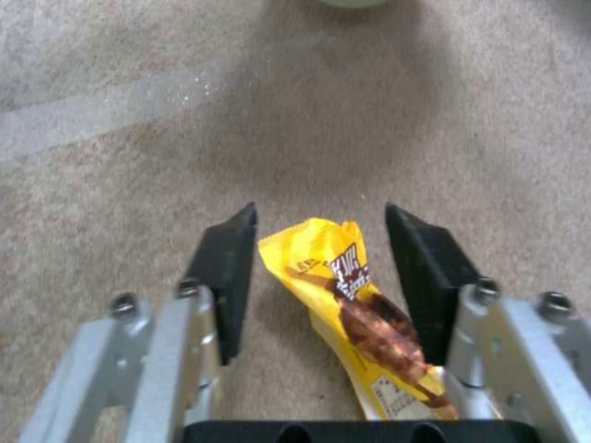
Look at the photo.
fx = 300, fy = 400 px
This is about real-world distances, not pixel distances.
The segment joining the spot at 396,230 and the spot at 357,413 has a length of 101 millimeters.
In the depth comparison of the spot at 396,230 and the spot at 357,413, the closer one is the spot at 396,230.
